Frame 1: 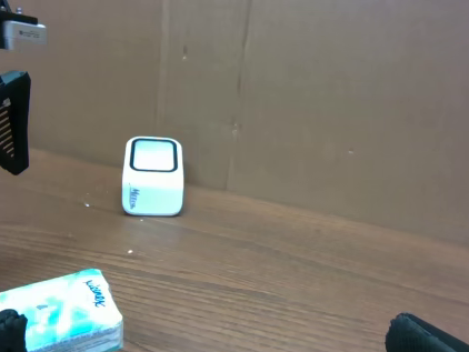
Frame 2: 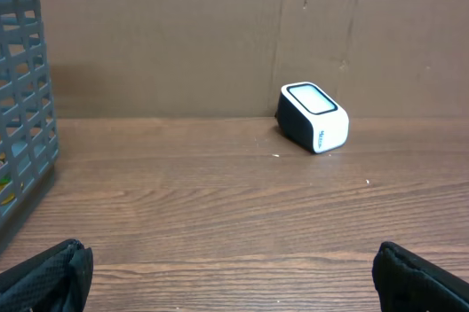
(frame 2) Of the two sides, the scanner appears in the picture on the right.
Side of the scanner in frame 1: left.
